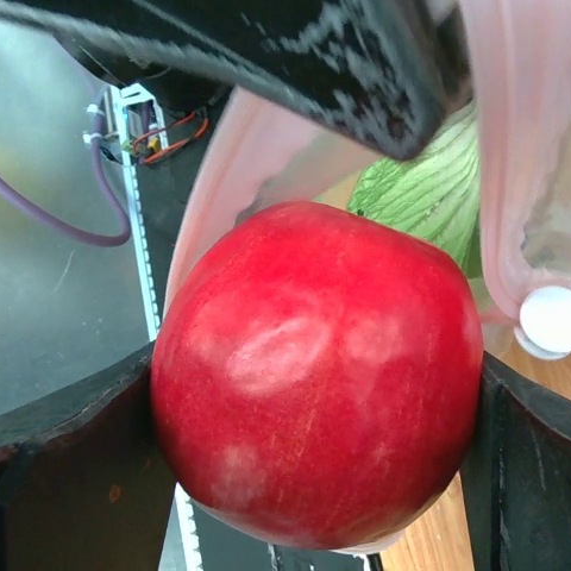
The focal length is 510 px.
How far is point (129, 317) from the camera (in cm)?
39.9
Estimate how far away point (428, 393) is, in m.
0.095
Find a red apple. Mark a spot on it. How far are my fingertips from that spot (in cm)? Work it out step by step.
Where the fingertips would meet: pixel (321, 344), depth ≈ 14.9 cm
Red apple: pixel (320, 345), depth ≈ 8.9 cm
Ahead = object depth − fingertip depth = 8.9 − 14.9 = -6.0 cm
Right of the fingertips ≈ 0.2 cm
Down from the fingertips ≈ -0.7 cm
Straight-line distance = √(ahead² + right² + down²) = √((-6.0)² + 0.2² + (-0.7)²) = 6.0 cm
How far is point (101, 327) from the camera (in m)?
0.404
